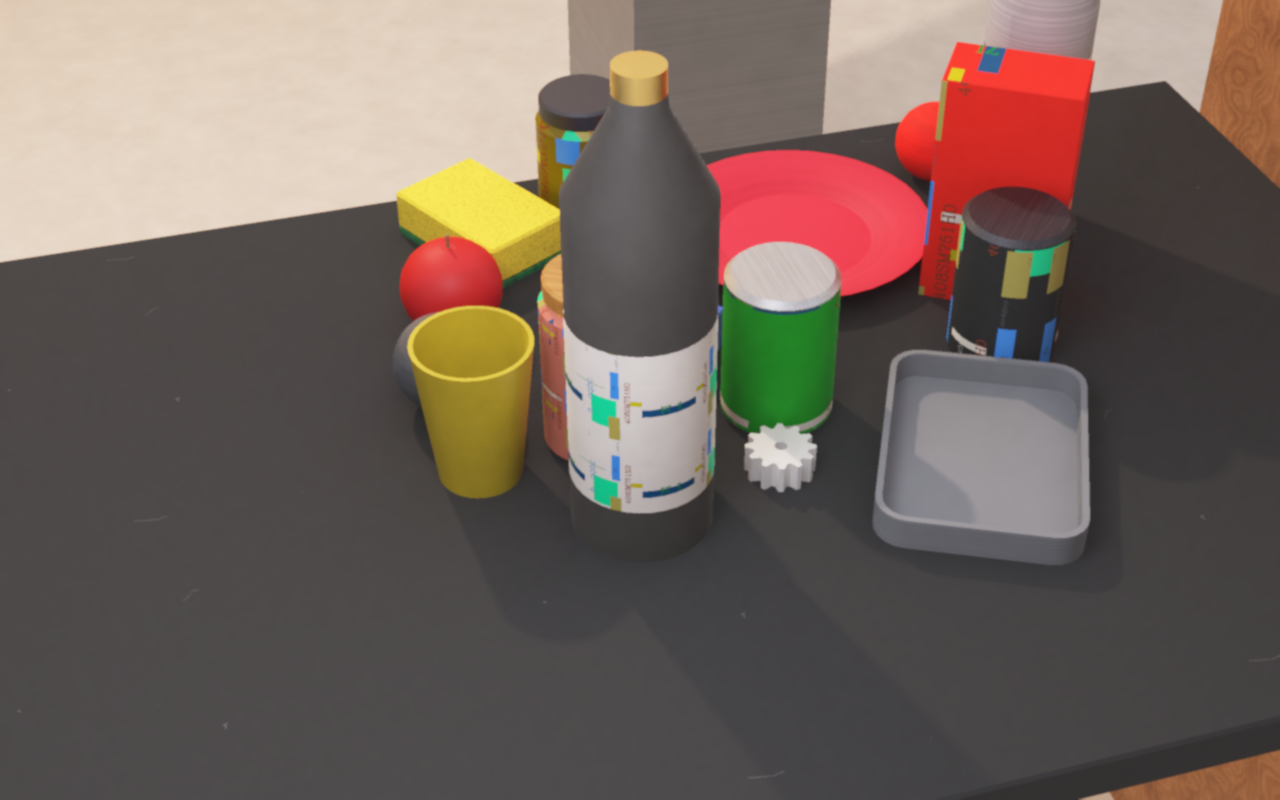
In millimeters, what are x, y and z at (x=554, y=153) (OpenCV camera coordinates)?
(-62, -180, 1333)

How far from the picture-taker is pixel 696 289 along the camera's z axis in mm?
991

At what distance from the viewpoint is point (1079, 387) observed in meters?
1.20

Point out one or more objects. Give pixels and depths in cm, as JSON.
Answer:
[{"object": "can", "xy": [1010, 274], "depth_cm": 118.5}, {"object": "tray", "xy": [984, 458], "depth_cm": 117.0}]

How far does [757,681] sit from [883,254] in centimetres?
42.7

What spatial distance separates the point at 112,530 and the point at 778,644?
416 millimetres

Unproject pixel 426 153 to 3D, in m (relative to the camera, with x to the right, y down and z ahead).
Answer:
(-0.366, -0.422, 3.129)

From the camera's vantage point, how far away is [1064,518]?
3.690ft

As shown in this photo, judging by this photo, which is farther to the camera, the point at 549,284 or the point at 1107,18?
the point at 1107,18

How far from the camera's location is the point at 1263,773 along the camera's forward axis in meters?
1.71

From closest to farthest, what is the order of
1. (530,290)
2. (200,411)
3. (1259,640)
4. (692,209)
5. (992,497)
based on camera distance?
(692,209), (1259,640), (992,497), (200,411), (530,290)

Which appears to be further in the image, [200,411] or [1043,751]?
[200,411]

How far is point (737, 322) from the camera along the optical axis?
3.753ft

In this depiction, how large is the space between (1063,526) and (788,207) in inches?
15.32

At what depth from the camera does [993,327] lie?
1.21 metres

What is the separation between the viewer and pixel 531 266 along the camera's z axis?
1337 millimetres

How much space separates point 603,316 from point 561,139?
36.1cm

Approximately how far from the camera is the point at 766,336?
1.14 m
